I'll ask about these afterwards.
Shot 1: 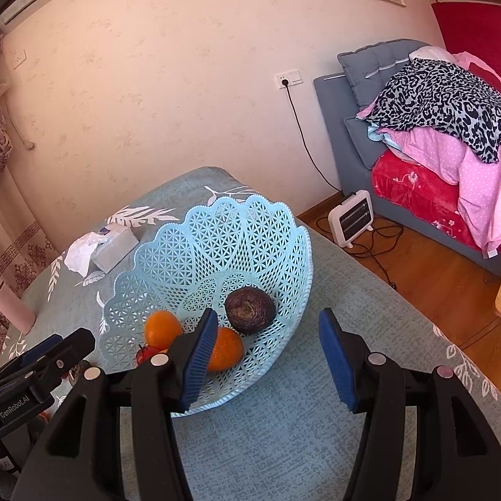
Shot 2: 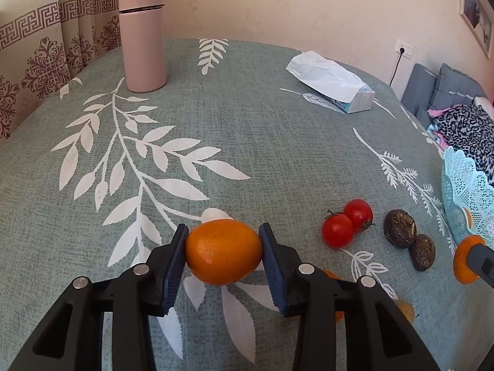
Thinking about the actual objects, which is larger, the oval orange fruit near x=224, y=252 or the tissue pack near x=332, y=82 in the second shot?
the tissue pack
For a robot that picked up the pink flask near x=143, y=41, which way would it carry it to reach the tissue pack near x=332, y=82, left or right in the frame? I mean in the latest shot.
right
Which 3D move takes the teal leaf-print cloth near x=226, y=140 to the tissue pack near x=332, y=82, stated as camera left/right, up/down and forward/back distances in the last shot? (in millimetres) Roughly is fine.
166 mm to the right; 108 mm up; 58 mm forward
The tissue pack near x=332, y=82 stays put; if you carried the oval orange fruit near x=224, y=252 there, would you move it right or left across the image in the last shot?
right
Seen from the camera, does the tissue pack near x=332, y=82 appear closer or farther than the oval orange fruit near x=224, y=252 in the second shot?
farther
